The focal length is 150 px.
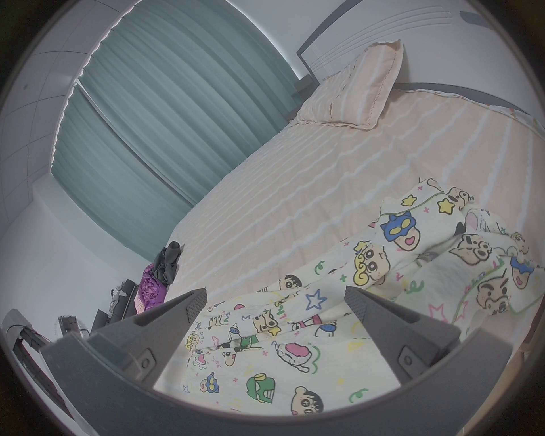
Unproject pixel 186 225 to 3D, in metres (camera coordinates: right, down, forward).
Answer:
(-0.686, 0.056, 1.082)

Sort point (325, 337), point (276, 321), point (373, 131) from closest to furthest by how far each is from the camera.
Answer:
point (325, 337) < point (276, 321) < point (373, 131)

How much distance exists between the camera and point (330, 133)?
47.8 centimetres

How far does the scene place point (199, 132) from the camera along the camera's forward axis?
4.076ft

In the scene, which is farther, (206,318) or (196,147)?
(196,147)

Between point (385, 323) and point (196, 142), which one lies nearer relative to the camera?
point (385, 323)

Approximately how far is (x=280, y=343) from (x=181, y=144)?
5.637 ft

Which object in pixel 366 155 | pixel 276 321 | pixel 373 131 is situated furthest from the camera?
pixel 373 131

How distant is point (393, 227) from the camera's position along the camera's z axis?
134mm

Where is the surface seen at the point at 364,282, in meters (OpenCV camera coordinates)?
(0.097, 0.067, 0.131)

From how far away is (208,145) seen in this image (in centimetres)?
132.9

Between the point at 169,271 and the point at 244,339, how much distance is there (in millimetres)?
564

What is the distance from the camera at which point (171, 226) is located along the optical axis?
1.772 meters

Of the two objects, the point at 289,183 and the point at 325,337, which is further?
the point at 289,183

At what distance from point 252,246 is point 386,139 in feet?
1.395

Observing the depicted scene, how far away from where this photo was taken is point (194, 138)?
1263 mm

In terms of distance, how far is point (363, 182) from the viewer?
252mm

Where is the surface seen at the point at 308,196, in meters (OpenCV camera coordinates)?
(0.086, -0.052, 0.337)

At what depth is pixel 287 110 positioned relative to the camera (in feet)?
4.368

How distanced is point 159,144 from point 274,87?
131.1 cm

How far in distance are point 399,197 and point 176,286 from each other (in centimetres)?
73.4

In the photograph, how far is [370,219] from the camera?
20.2 centimetres

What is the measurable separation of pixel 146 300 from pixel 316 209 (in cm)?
84.5
